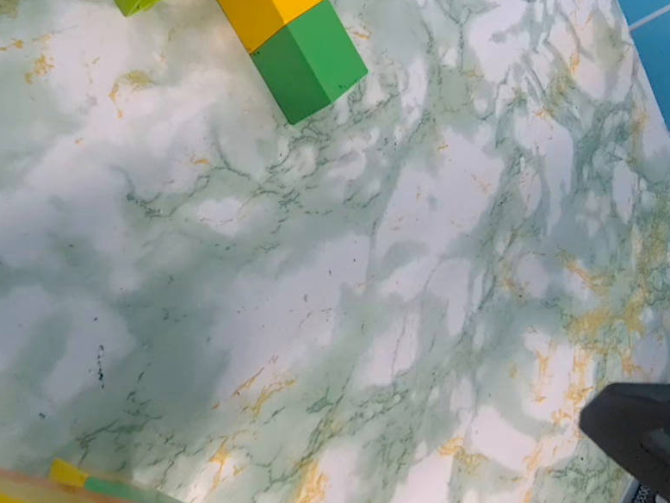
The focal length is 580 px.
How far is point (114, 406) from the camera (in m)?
0.220
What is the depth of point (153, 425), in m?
0.228
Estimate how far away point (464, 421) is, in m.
0.326
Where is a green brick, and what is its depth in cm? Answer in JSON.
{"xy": [308, 61], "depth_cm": 25.8}
